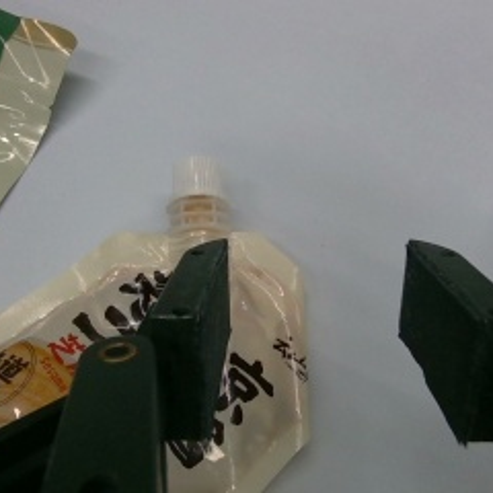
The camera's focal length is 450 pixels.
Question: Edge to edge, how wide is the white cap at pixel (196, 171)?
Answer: 1.9 cm, roughly.

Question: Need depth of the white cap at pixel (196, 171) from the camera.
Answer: Approximately 18.5 cm.

